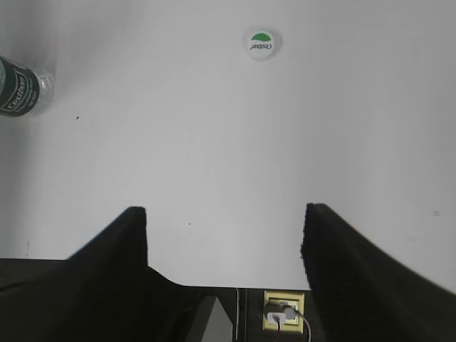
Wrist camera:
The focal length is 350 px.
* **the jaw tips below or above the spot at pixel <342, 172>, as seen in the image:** below
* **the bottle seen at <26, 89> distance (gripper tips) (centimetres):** 36
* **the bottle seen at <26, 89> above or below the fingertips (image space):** above
